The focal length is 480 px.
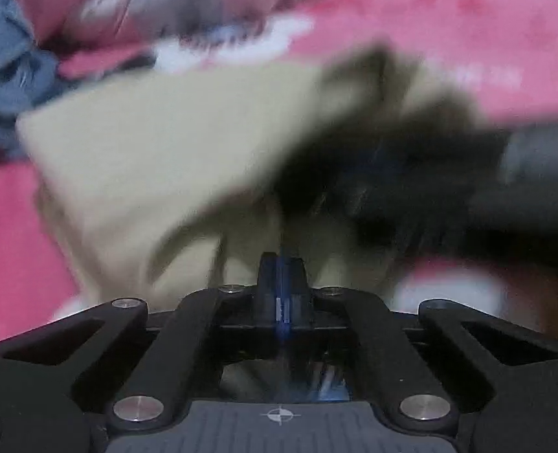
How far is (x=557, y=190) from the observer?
0.129m

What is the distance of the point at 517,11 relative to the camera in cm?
60.3

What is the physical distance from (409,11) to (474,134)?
1.740 ft

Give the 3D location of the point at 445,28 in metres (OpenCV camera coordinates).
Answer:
(0.213, -0.245, 0.552)

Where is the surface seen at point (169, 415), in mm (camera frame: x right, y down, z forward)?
(-15, 26, 62)

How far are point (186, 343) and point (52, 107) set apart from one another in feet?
0.859

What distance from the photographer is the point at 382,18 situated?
607 mm

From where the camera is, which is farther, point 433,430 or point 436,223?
point 436,223

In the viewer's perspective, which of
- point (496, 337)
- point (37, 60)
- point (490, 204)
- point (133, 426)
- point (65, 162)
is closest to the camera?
point (133, 426)

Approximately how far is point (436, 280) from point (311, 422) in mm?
167

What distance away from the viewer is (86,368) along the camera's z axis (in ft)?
0.235

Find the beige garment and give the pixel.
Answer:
(177,156)

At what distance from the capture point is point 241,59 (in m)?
0.523

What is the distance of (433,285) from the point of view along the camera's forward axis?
213mm

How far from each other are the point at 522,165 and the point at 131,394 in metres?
0.144

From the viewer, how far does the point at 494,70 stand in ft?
1.363

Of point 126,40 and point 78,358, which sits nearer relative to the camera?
point 78,358

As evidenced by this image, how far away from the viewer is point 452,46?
0.484 m
